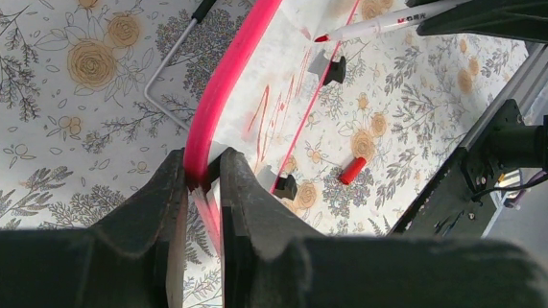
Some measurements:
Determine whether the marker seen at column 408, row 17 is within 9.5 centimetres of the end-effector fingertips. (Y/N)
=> N
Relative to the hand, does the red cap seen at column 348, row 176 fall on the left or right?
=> right
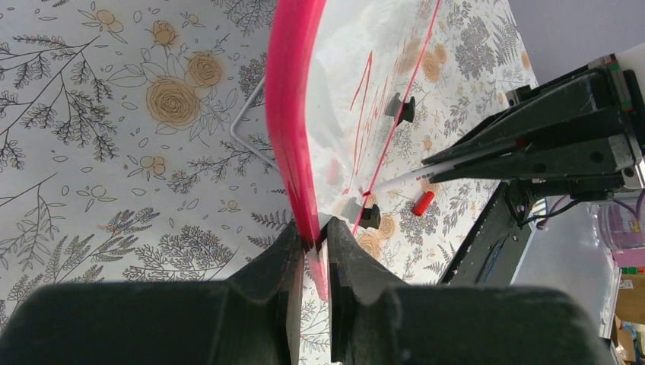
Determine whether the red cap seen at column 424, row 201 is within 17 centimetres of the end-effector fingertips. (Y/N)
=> N
